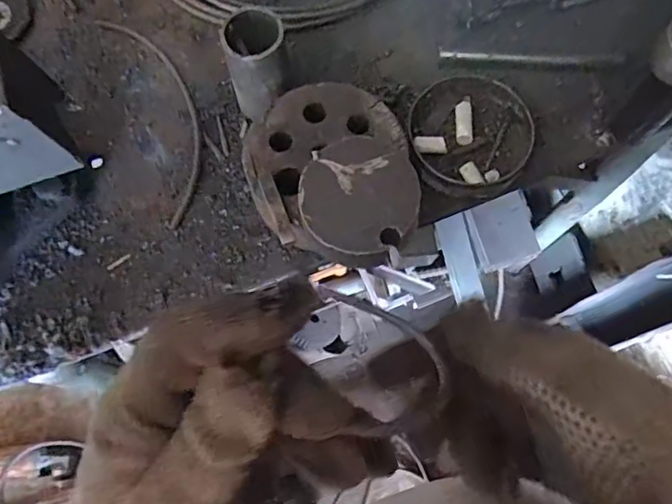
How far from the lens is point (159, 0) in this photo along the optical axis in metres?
0.460

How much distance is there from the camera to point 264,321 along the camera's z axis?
178 mm

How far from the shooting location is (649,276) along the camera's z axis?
890 mm

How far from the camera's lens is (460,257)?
106.0 centimetres

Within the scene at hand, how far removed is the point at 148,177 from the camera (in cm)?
41.4

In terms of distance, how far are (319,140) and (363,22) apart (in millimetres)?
139

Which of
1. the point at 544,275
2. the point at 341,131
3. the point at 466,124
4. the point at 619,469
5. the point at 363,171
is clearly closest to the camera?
the point at 619,469

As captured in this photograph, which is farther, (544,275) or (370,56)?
(544,275)

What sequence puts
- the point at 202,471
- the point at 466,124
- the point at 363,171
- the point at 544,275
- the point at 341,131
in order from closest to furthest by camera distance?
the point at 202,471
the point at 363,171
the point at 341,131
the point at 466,124
the point at 544,275

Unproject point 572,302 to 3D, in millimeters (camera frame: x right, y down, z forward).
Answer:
(474, 102, 1118)

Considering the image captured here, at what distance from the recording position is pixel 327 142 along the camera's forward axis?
1.224 ft

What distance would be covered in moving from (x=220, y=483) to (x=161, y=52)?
0.364m

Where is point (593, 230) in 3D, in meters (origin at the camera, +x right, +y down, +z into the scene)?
(0.499, -0.042, 1.082)

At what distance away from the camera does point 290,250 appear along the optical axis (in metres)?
0.392

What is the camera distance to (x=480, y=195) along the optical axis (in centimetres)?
40.1

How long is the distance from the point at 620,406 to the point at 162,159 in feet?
1.105

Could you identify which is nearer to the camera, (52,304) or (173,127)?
(52,304)

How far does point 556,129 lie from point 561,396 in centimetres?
25.3

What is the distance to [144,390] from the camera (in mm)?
190

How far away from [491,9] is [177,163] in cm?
26.7

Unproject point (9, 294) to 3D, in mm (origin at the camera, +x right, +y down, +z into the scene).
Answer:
(-221, 29, 378)

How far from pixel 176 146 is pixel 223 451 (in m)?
0.288

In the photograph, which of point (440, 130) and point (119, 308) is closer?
point (119, 308)
